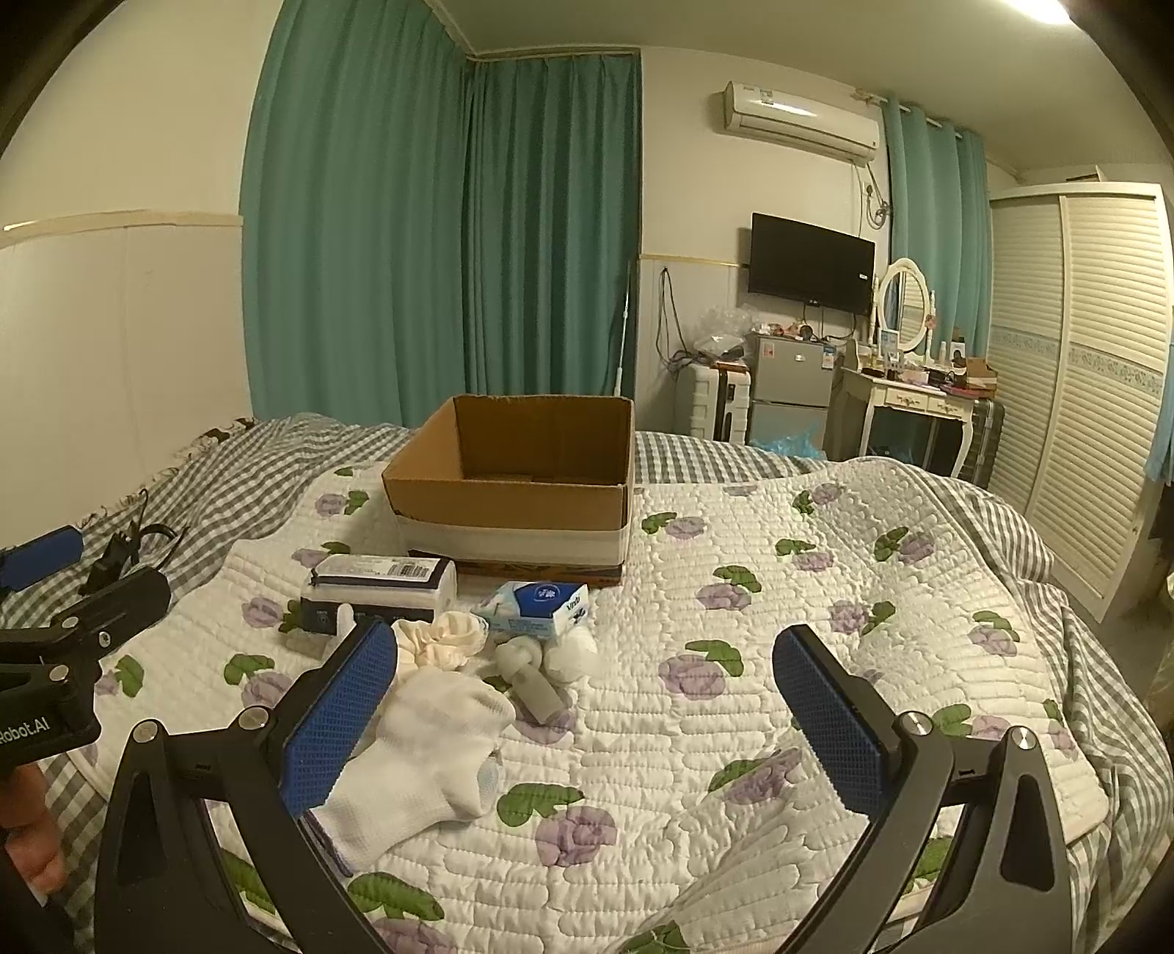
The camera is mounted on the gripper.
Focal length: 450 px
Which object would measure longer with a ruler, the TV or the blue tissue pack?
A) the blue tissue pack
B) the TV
B
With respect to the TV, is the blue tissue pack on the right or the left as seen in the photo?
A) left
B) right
A
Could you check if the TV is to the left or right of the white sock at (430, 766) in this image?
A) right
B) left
A
